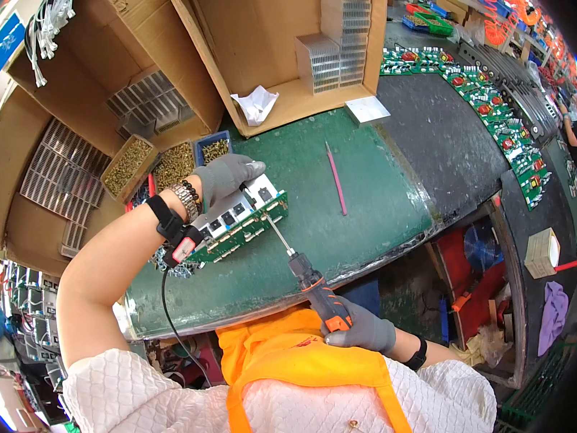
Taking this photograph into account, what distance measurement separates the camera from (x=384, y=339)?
284 mm

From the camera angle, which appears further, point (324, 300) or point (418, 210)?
point (418, 210)

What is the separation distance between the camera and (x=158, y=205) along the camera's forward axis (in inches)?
9.64

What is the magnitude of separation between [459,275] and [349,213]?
0.752 meters

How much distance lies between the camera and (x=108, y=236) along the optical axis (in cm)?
18.2

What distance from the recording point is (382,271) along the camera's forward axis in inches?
44.28

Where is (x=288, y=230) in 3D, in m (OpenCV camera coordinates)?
(0.000, 0.031, 0.479)

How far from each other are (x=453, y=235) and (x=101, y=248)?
3.736 feet

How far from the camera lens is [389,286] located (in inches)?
43.37

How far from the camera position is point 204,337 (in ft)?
2.437

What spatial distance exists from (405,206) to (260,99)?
48.3 cm

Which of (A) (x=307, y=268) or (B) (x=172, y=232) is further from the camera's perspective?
(A) (x=307, y=268)

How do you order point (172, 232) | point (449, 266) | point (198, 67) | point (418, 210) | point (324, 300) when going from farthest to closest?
point (449, 266)
point (418, 210)
point (198, 67)
point (324, 300)
point (172, 232)

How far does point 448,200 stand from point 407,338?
35.9 centimetres

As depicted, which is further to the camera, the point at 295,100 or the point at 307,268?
the point at 295,100

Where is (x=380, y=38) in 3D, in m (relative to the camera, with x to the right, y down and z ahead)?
(0.245, -0.441, 0.388)

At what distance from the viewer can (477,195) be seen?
1.499ft

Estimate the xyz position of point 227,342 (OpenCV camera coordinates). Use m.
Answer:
(-0.160, 0.345, 0.517)

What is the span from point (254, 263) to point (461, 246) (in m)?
0.922

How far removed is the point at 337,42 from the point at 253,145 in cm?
35.9

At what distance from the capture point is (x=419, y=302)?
103.9 cm

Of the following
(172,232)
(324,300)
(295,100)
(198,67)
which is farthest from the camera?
(295,100)

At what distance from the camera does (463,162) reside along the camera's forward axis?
487 millimetres
